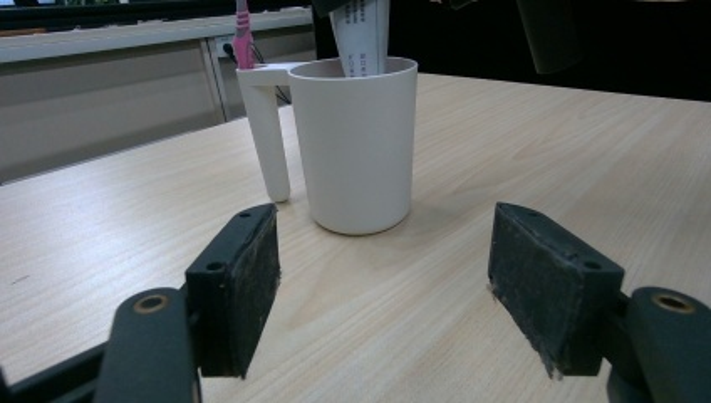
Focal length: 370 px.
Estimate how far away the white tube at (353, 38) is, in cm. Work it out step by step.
True size: about 3.1 cm
Opposite edges: (334, 38), (388, 38)
Apparent size = 388 - 334 = 54 px
Depth = focal length * true size / apparent size = 370 * 3.1 / 54 = 21.2 cm
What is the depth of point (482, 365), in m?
0.15
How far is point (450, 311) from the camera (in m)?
0.17
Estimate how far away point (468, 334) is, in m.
0.16
